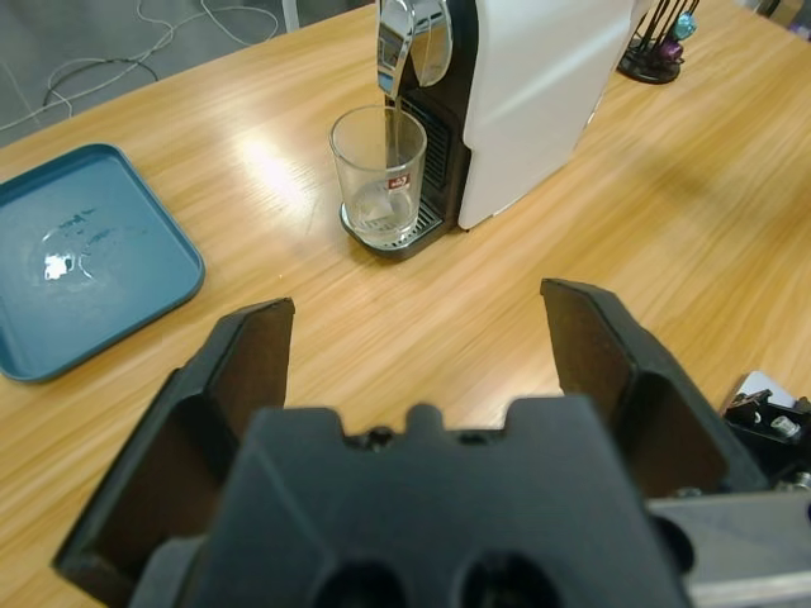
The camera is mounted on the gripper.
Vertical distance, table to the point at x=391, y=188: 9.1 cm
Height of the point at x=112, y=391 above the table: 0.0 cm
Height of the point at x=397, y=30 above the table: 17.3 cm
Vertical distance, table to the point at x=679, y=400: 23.1 cm
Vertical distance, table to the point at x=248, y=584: 24.6 cm
